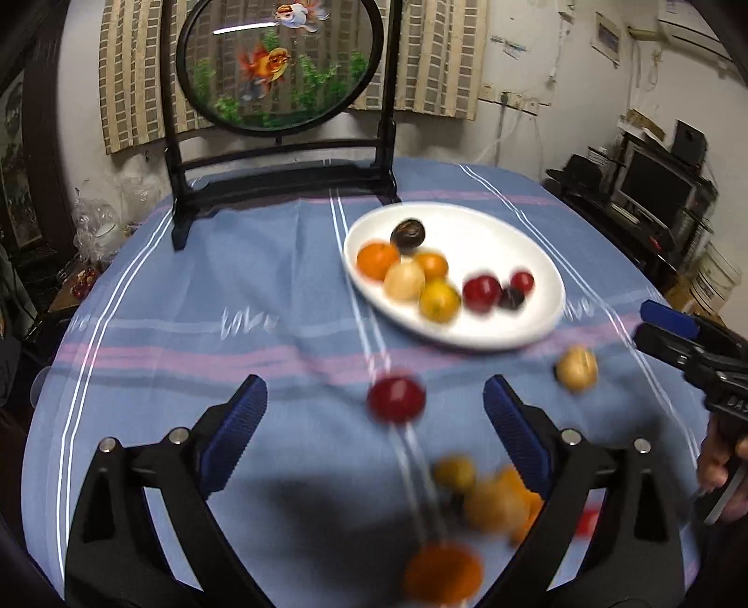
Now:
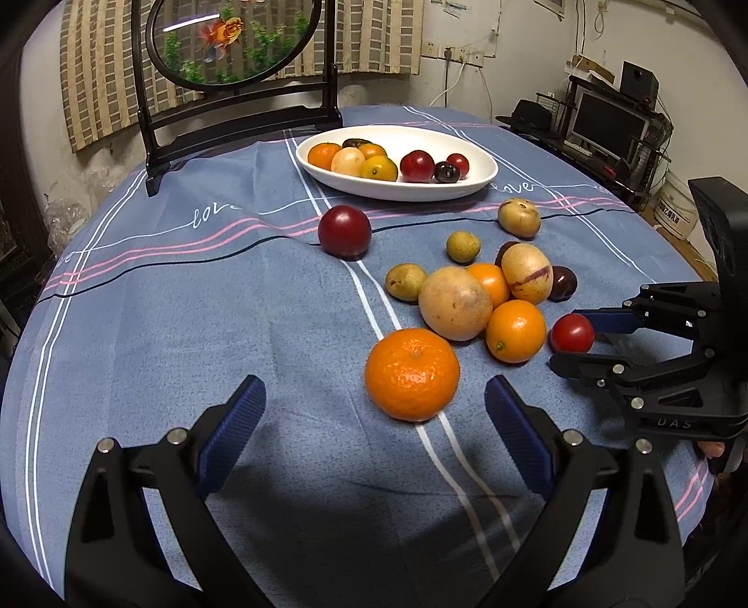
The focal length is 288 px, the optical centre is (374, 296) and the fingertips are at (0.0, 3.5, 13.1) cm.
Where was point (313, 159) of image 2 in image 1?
[364, 265]
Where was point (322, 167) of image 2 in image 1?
[374, 280]
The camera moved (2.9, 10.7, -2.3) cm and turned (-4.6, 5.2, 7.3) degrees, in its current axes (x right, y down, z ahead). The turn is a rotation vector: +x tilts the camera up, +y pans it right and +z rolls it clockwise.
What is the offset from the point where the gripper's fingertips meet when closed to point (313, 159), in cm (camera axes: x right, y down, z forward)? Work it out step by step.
In image 1: (364, 265)
Lens distortion: too large to triangulate
Estimated depth ≈ 29.9 cm
Right of the camera ≈ -6.9 cm
Down from the camera ≈ -15.7 cm
Offset = (right, down, depth) - fingertips = (-6.9, -15.7, 29.9) - (0.0, 3.5, 13.1) = (-6.9, -19.2, 16.8) cm
Between the fingers? no
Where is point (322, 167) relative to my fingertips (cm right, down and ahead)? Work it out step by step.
In image 1: (374, 280)
Lens distortion: too large to triangulate
Estimated depth ≈ 30.1 cm
Right of the camera ≈ -5.8 cm
Down from the camera ≈ -14.7 cm
Offset = (right, down, depth) - fingertips = (-5.8, -14.7, 30.1) - (0.0, 3.5, 13.1) = (-5.8, -18.2, 17.0) cm
Between the fingers? no
